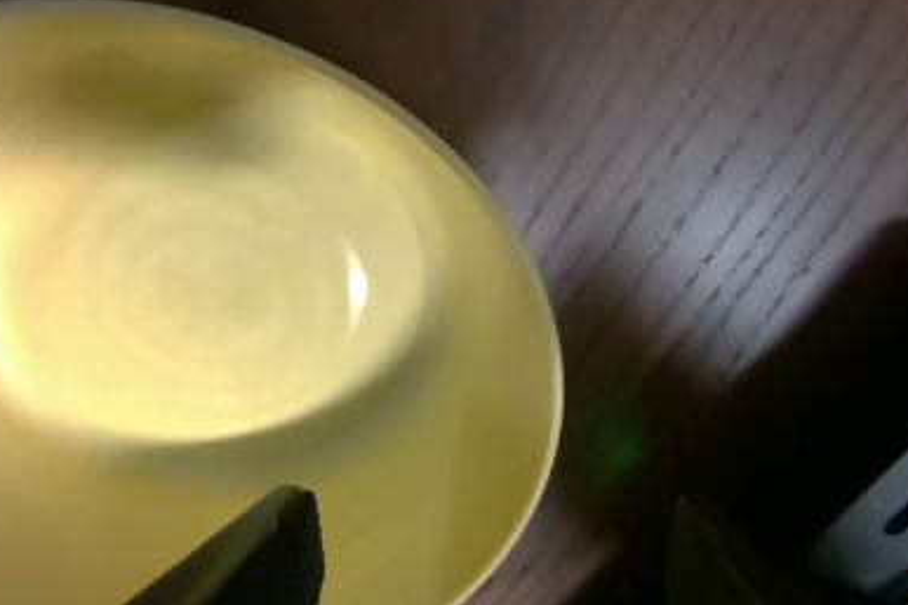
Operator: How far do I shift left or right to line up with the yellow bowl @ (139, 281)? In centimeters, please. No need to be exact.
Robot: 7 cm to the left.
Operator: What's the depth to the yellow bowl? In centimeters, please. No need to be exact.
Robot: Approx. 14 cm.
